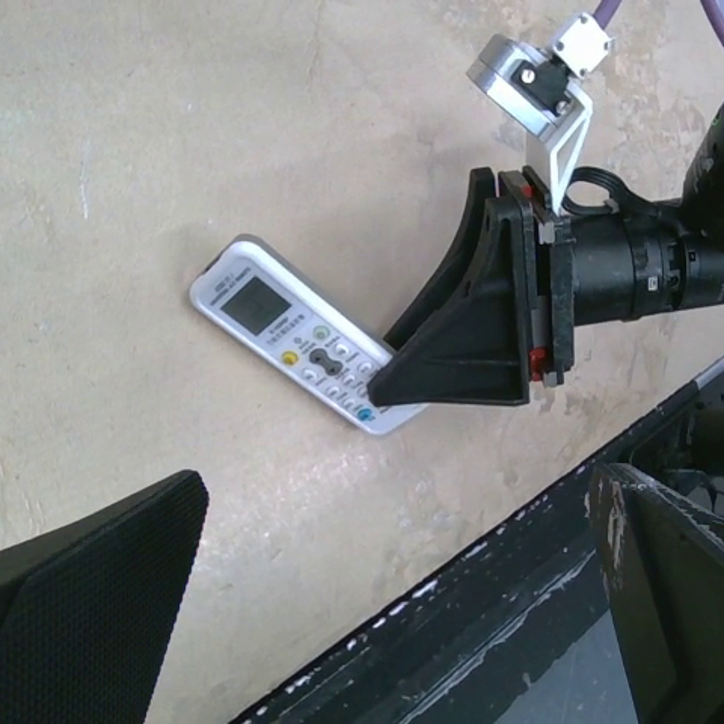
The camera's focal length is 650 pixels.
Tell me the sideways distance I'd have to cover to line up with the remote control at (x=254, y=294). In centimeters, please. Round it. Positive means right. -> -8
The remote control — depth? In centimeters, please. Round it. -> 31
